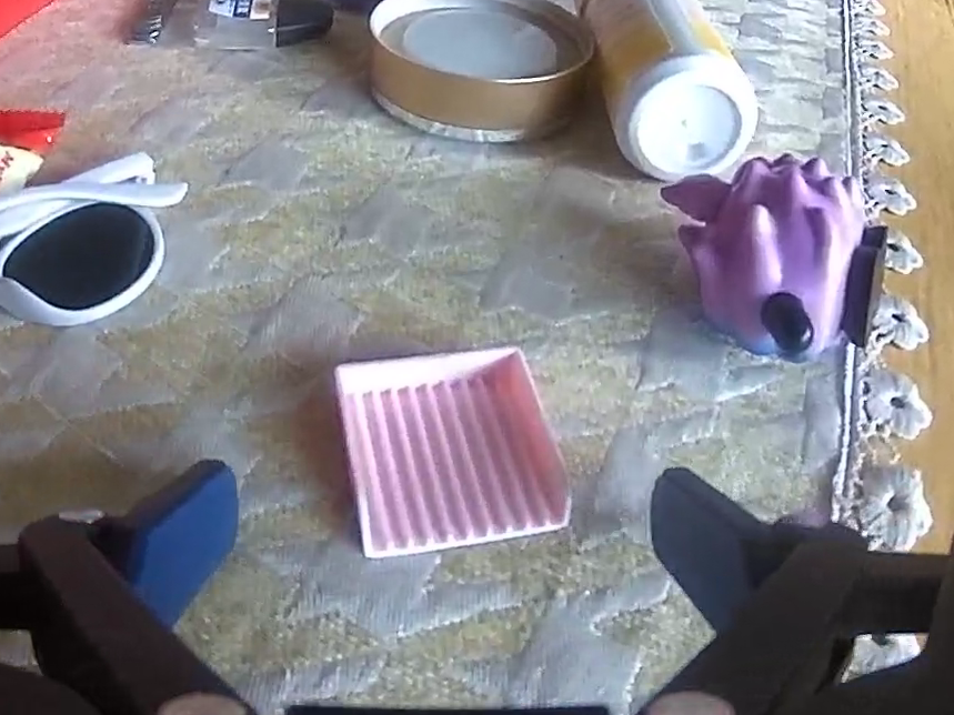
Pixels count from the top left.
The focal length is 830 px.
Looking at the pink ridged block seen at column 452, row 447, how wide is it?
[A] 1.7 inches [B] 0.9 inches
A
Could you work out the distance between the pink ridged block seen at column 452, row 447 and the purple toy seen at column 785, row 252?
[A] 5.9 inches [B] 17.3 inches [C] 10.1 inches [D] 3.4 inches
D
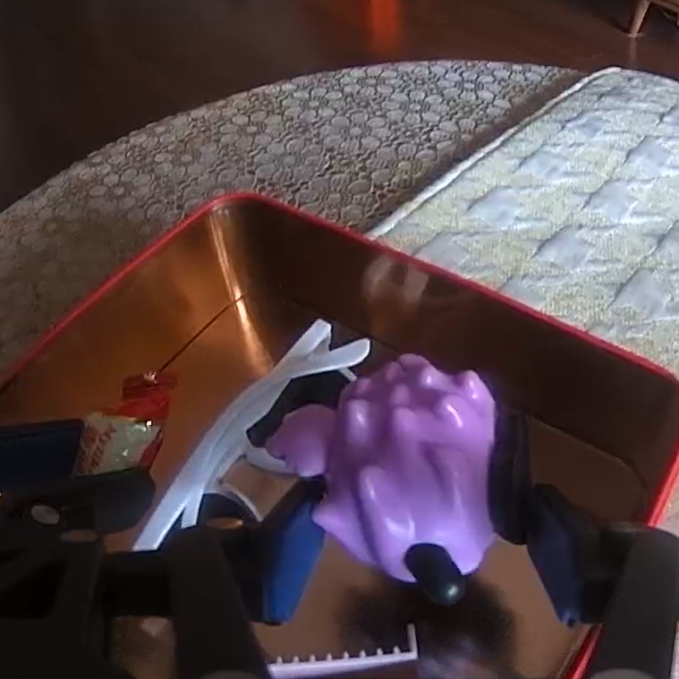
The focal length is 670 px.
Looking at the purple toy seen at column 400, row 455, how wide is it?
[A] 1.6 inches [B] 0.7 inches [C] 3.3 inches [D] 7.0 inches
A
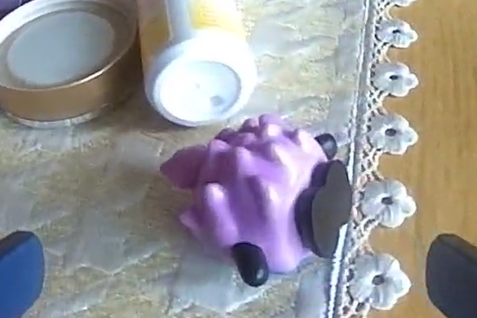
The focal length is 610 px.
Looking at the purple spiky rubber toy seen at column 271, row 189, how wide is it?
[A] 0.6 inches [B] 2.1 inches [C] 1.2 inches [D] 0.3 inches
B
